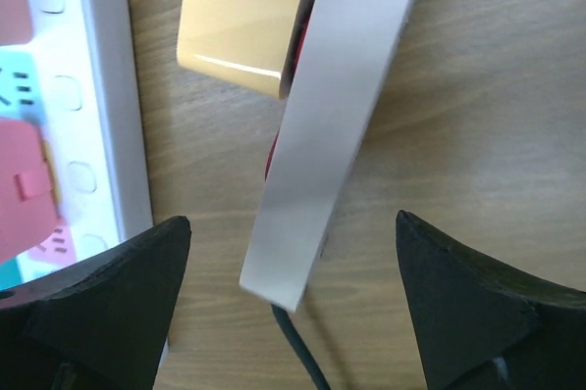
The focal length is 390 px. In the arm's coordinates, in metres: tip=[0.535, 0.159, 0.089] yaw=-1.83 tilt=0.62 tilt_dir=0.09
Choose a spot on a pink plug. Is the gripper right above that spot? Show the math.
Pink plug: at (23, 211)
Where the gripper would land: (298, 212)
Gap right in the picture ≈ -0.136 m
Gap up in the picture ≈ -0.008 m
Picture right, in the arm's axes = (cos(yaw), sin(yaw)) = (cos(-1.83), sin(-1.83)) = (-0.256, -0.967)
Picture up, in the arm's axes = (-sin(yaw), cos(yaw)) = (0.967, -0.256)
Move = gap right × picture right + gap up × picture up = -0.136 × (-0.256, -0.967) + (-0.008) × (0.967, -0.256) = (0.027, 0.134) m
Goal = tip + move = (0.535, 0.159) + (0.027, 0.134) = (0.562, 0.293) m
Length of the move = √(0.027² + 0.134²) = 0.137 m
Lined up (within 0.02 m)? 0.137 ≥ 0.02, so no
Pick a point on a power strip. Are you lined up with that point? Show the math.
Power strip: at (66, 81)
Where the gripper would land: (298, 212)
Gap right in the picture ≈ -0.114 m
Gap up in the picture ≈ 0.051 m
Picture right, in the arm's axes = (cos(yaw), sin(yaw)) = (cos(-1.83), sin(-1.83)) = (-0.256, -0.967)
Picture up, in the arm's axes = (-sin(yaw), cos(yaw)) = (0.967, -0.256)
Move = gap right × picture right + gap up × picture up = -0.114 × (-0.256, -0.967) + 0.051 × (0.967, -0.256) = (0.079, 0.097) m
Goal = tip + move = (0.535, 0.159) + (0.079, 0.097) = (0.614, 0.256) m
Length of the move = √(0.079² + 0.097²) = 0.125 m
Lined up (within 0.02 m)? 0.125 ≥ 0.02, so no
